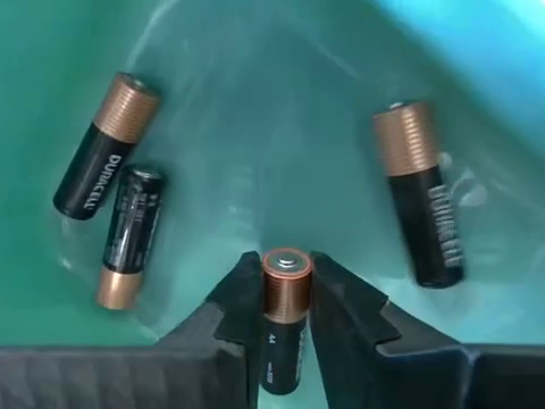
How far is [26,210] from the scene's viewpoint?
112 millimetres

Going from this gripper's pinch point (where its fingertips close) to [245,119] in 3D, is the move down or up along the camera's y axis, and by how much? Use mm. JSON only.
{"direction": "up", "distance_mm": 44}

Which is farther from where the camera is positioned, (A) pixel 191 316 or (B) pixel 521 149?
(B) pixel 521 149

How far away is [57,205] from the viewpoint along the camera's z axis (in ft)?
0.365

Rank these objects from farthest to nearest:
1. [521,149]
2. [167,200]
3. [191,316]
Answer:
1. [167,200]
2. [521,149]
3. [191,316]

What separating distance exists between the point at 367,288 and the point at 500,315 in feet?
0.174

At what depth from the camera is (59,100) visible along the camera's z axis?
10.1 cm

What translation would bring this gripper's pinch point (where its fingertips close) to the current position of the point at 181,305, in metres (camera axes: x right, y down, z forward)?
(-0.037, 0.015, 0.016)

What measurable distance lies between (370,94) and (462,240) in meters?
0.047

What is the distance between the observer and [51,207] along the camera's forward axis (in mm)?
118

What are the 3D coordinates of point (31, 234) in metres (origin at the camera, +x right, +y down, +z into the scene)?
(-0.079, 0.010, 0.116)

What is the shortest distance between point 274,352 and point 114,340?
5.9 cm

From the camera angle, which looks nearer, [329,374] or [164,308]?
[329,374]

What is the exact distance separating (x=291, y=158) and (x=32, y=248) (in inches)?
3.52

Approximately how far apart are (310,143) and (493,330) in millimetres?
76

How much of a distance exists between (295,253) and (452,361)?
2.45 inches

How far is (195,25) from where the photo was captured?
10.1cm

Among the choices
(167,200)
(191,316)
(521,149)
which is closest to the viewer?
(191,316)

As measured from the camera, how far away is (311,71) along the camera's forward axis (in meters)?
0.099

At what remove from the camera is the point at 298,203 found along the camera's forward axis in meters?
0.110

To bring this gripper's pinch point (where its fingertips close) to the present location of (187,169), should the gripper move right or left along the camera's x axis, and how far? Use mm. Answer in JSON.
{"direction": "left", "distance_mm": 31}

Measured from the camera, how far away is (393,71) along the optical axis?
0.311ft

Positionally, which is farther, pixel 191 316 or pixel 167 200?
pixel 167 200

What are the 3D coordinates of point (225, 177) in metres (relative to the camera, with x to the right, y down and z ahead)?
(-0.014, -0.008, 0.112)

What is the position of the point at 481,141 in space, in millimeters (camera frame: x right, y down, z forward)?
(53, -16, 95)

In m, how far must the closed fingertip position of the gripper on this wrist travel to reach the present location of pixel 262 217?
0.018

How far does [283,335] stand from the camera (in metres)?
0.098
